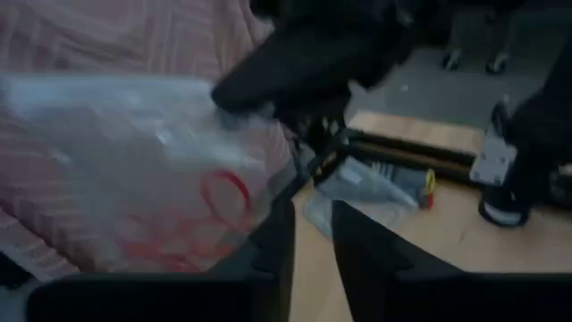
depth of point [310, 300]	16.7 in.
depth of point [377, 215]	19.9 in.
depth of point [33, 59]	27.4 in.
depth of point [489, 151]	20.2 in.
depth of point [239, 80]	5.1 in.
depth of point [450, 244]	17.5 in.
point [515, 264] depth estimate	15.8 in.
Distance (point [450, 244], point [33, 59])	38.6 in.
